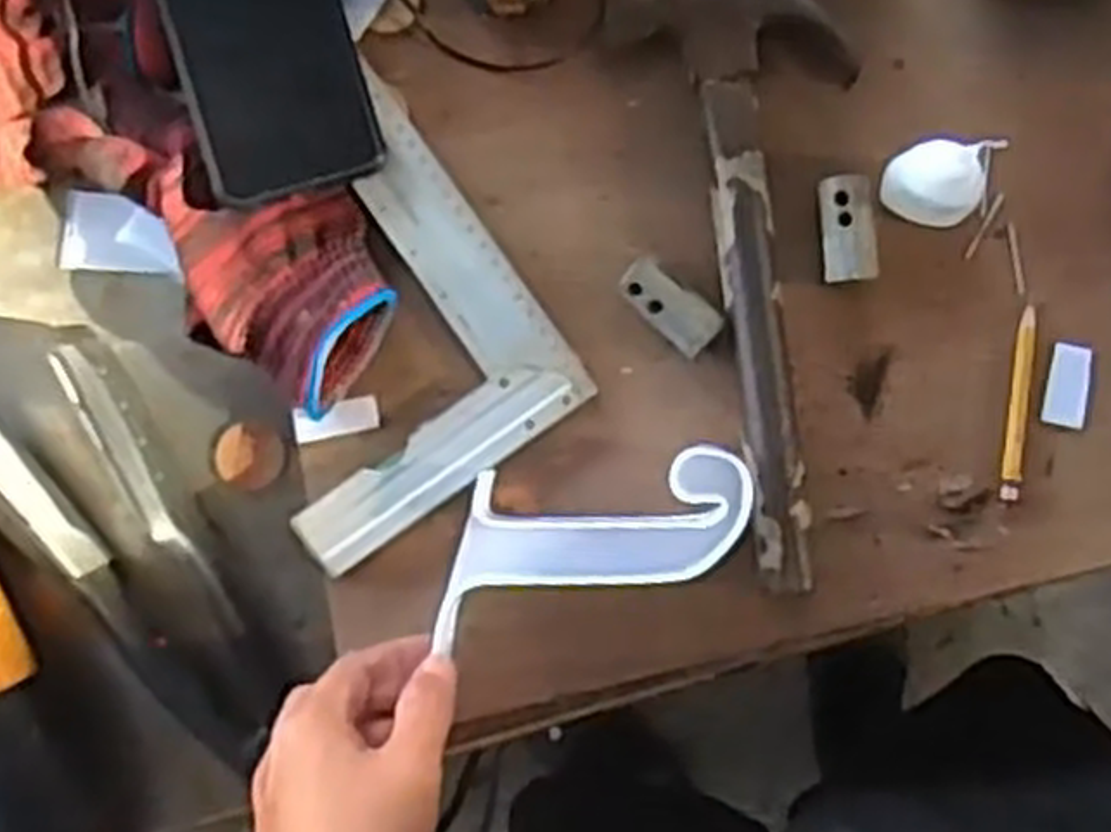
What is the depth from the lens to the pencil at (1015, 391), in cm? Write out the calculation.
Opposite edges: (1031, 305), (1008, 503)
True size parallel to the image plane ≈ 9.6 cm
Apparent size = √((1031 − 1008)² + (503 − 305)²) = 199 px
Focal length ≈ 1310 px
Distance = focal length × true size ÷ apparent size = 1310 × 9.6 ÷ 199 = 63.2 cm
